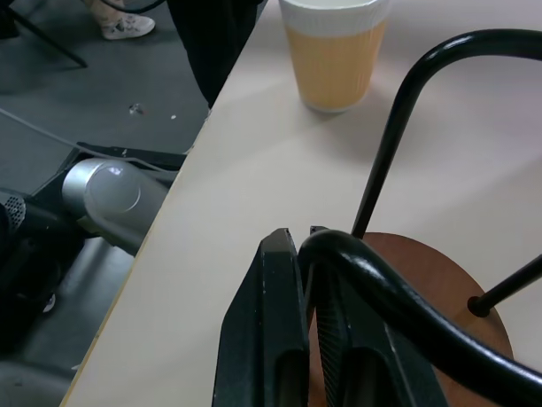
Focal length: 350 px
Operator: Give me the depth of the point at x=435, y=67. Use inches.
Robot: About 3.1 in
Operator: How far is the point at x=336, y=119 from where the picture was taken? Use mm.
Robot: About 263 mm
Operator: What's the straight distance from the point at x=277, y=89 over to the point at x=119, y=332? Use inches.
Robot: About 8.5 in
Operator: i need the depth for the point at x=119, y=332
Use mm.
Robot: About 204 mm
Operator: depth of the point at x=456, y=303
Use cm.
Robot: About 14.1 cm
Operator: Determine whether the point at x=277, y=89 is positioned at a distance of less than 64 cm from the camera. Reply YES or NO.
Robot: YES
